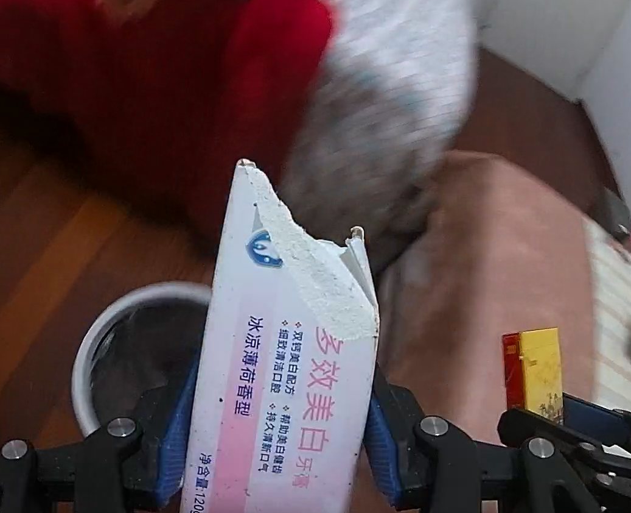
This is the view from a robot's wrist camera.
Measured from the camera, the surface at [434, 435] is 7.4 cm away.
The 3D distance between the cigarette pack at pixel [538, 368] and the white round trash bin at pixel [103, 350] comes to 46.7 cm.
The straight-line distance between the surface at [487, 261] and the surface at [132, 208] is 77.6 cm.
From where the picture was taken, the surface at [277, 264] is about 9.9 cm away.
